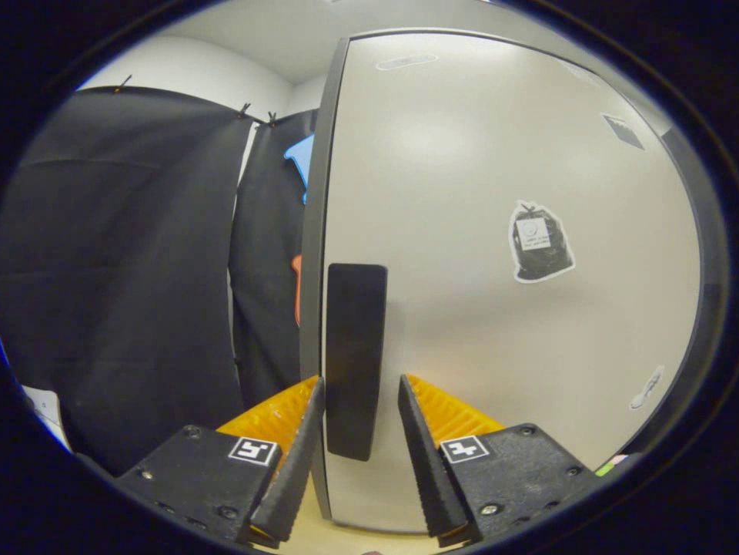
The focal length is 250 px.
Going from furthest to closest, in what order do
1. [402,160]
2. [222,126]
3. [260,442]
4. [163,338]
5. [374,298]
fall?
[222,126] > [163,338] > [402,160] > [374,298] > [260,442]

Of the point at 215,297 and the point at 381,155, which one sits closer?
the point at 381,155

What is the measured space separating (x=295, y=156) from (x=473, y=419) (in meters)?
0.929

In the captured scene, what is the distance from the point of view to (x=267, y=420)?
84mm

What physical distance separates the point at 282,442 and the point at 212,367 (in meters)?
0.751

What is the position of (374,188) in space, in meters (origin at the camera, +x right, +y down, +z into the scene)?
(0.004, -0.075, 0.173)

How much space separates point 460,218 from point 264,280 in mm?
652

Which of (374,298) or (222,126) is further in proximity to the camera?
(222,126)

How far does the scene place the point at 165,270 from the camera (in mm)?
605

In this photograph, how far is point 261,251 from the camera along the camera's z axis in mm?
684

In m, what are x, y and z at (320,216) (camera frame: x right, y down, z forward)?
(-0.038, -0.054, 0.184)

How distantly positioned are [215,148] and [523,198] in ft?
3.499

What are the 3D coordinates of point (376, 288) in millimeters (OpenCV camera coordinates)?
(3, 7, 127)

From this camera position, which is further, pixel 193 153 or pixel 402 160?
pixel 193 153

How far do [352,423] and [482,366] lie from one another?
0.091m

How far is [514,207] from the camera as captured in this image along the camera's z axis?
135 mm

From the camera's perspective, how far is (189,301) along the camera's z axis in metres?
0.597

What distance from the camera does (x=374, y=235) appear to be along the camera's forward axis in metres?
0.169

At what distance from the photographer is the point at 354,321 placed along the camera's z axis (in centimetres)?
13.0

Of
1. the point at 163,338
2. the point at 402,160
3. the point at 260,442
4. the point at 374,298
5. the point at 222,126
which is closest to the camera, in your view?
the point at 260,442

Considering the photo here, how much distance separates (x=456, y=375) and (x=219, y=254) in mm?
751

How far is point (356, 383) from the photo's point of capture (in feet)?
0.418

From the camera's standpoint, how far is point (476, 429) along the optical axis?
2.97 inches
